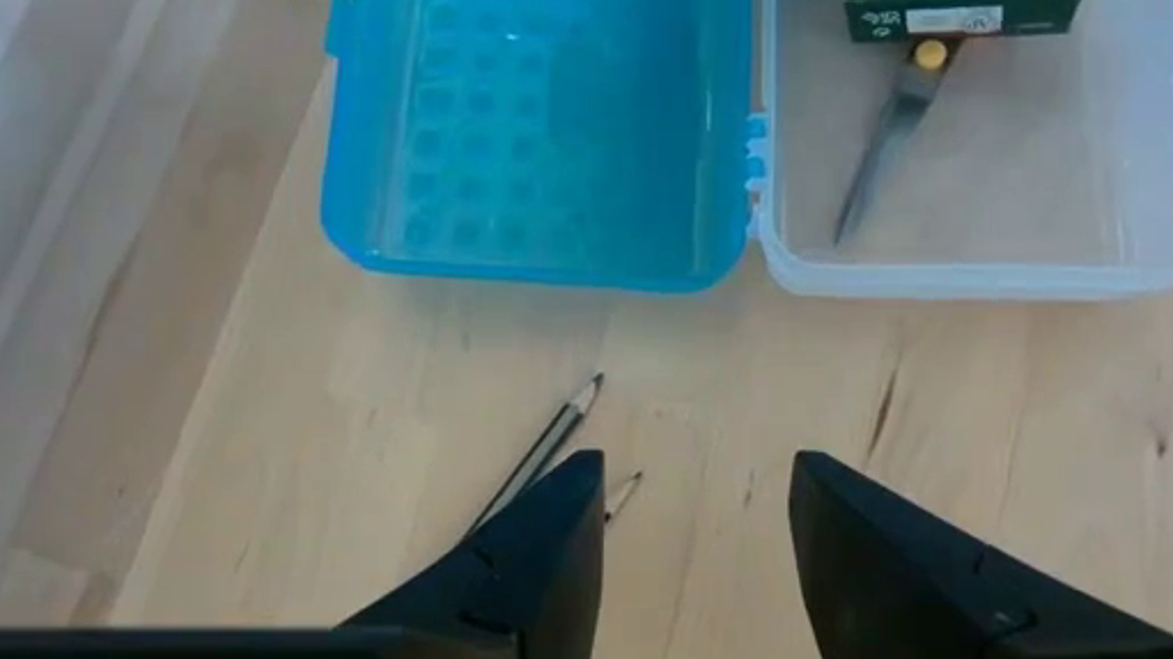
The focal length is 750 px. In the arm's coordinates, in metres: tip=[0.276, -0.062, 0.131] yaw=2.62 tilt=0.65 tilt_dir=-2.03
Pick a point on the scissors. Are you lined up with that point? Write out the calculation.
Scissors: at (930, 58)
Where the gripper would land if lowered vertically: (681, 551)
Offset right in the picture ≈ 0.095 m
Offset up in the picture ≈ 0.172 m
Picture right, in the arm's axes = (cos(yaw), sin(yaw)) = (cos(2.62), sin(2.62)) = (-0.867, 0.498)
Picture up, in the arm's axes = (-sin(yaw), cos(yaw)) = (-0.498, -0.867)
Move = offset right × picture right + offset up × picture up = 0.095 × (-0.867, 0.498) + 0.172 × (-0.498, -0.867) = (-0.168, -0.102) m
Target = tip + move = (0.276, -0.062) + (-0.168, -0.102) = (0.108, -0.164) m
Distance to move = √((-0.168)² + (-0.102)²) = 0.197 m
Lined up (within 0.02 m)? 0.197 ≥ 0.02, so no
